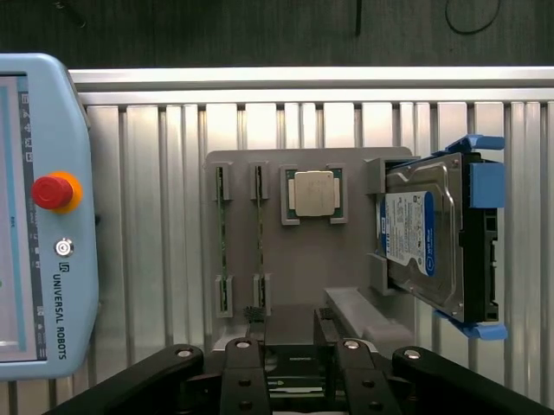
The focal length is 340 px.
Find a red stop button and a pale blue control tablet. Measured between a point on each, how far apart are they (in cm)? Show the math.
Red stop button: pixel (50, 190), depth ≈ 28.3 cm
Pale blue control tablet: pixel (48, 274), depth ≈ 30.6 cm
Offset in the image plane ≈ 7.7 cm
Depth offset = 30.6 - 28.3 = 2.3 cm
Straight-line distance = sqrt(offset in the image plane^2 + depth offset^2) = sqrt(7.7^2 + 2.3^2) = 8.0 cm
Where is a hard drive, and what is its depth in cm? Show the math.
Position in the image: (437, 207)
Edges: (440, 153), (440, 310)
Size in pixels = 310 - 153 = 157 px
Physical size ≈ 10.3 cm
Distance = focal length * physical size / size in pixels = 340 * 10.3 / 157 = 22.3 cm
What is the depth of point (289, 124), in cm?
34.8
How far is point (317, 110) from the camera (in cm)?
35.2
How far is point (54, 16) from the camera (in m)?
1.150
